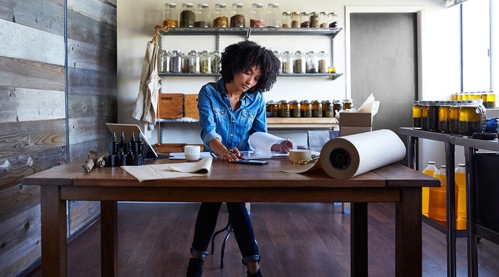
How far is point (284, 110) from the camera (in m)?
4.379
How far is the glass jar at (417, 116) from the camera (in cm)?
245.1
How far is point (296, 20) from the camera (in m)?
4.578
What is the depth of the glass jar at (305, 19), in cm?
456.6
